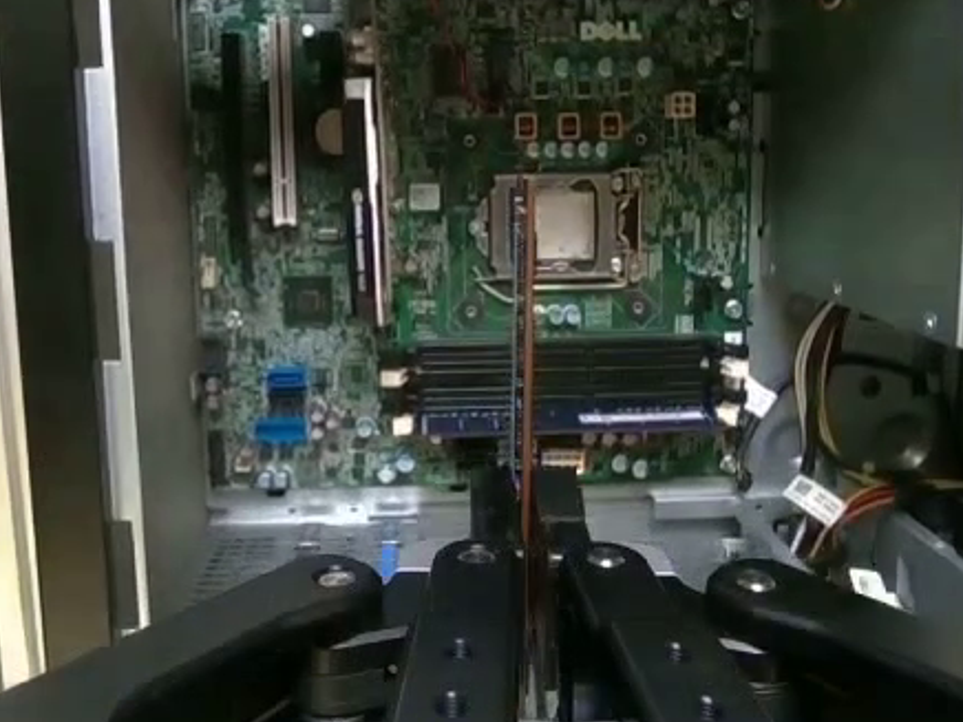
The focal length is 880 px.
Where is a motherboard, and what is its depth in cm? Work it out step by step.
Position in the image: (292, 14)
Edges: (195, 213), (747, 213)
Span in pixels = 747 − 195 = 552 px
Physical span ≈ 24.3 cm
Depth = focal length × physical span / span in pixels = 880 × 24.3 / 552 = 38.7 cm
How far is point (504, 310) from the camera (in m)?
0.390
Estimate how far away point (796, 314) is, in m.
0.404
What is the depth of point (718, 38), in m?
0.376
